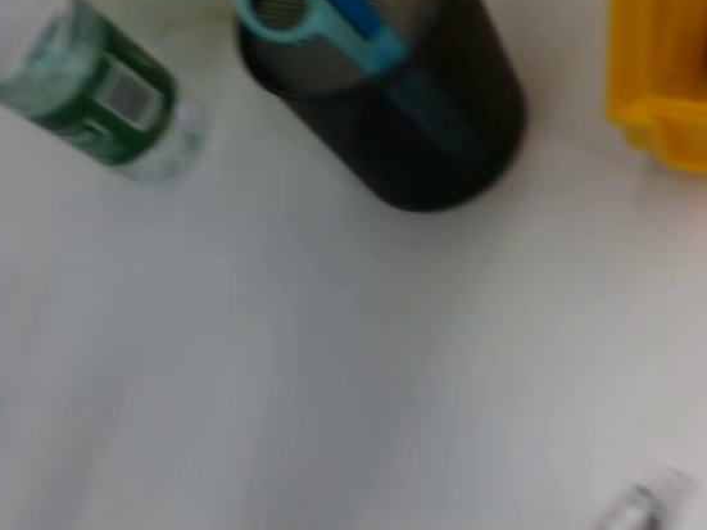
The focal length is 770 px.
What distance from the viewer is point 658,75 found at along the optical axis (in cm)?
26.4

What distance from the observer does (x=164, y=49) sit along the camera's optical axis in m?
0.451

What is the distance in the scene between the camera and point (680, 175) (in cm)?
29.8

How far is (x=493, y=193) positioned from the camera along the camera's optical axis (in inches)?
12.94

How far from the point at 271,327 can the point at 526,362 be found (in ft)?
0.389

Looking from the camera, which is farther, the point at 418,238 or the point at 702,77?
the point at 418,238

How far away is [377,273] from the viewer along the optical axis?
34.0 cm

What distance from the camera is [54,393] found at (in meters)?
0.400

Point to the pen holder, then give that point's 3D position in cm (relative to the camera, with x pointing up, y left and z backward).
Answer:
(403,108), at (5.4, -1.7, -27.0)

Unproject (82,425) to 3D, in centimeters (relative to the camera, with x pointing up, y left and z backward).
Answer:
(-7.9, 13.4, -38.5)

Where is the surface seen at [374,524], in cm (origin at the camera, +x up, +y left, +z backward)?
(-10.1, -0.8, -30.4)

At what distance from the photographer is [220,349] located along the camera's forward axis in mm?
363

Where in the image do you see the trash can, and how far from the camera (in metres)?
(685,81), 0.285 metres

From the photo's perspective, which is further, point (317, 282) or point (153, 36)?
point (153, 36)

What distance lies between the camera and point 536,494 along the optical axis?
28.1 cm

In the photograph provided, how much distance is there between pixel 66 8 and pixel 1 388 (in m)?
0.206

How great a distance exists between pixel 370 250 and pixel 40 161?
9.29 inches

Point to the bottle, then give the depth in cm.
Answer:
(84, 73), 34.4 cm

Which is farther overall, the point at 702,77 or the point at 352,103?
the point at 702,77

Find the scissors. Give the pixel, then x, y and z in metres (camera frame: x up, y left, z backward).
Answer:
[315,9], at (0.093, 0.014, -0.286)

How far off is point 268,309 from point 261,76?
12.4cm
